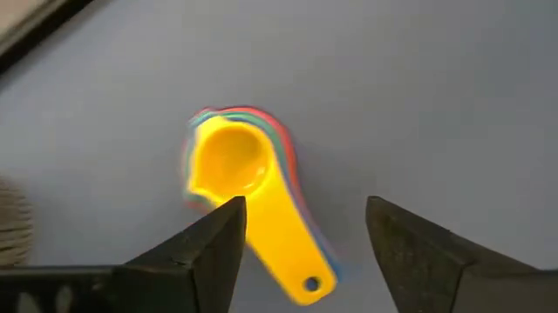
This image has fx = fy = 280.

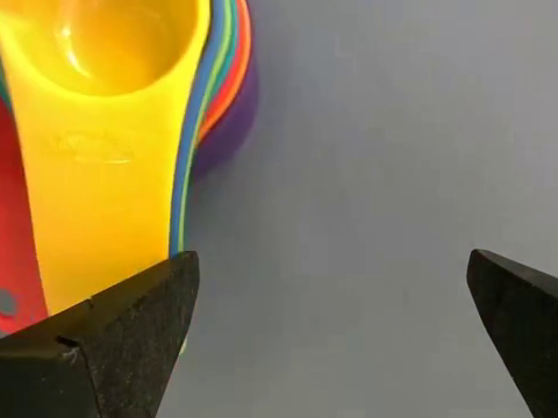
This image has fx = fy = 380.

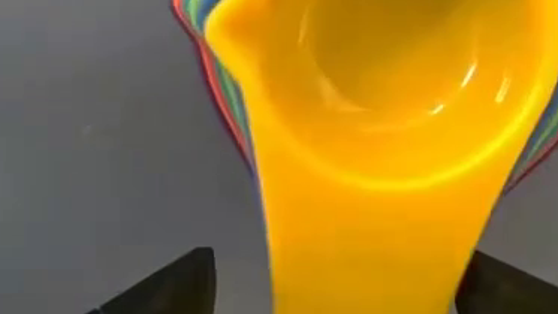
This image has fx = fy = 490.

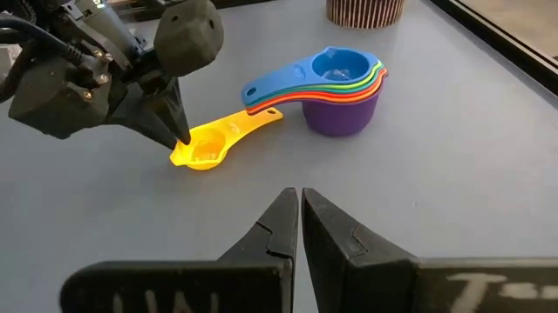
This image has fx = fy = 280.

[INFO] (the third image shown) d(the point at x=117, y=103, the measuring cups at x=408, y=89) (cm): 11.1
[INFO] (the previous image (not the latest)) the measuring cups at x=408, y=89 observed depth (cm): 8.9
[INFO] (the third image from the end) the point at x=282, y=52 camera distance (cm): 16.6
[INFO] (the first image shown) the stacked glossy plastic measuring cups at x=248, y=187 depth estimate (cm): 18.6
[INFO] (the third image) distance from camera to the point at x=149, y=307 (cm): 7.4
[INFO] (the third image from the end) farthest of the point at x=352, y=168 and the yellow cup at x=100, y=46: point at x=352, y=168
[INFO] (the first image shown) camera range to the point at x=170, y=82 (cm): 27.5
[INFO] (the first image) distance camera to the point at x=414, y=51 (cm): 24.9
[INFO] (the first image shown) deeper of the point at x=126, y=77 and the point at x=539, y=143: point at x=126, y=77
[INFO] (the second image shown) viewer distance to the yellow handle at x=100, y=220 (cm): 9.7
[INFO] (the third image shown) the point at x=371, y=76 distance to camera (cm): 8.9
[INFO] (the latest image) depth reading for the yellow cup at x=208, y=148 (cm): 28.4
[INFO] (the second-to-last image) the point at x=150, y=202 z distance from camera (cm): 17.4
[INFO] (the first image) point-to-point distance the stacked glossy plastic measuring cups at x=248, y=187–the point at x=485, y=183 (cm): 18.9
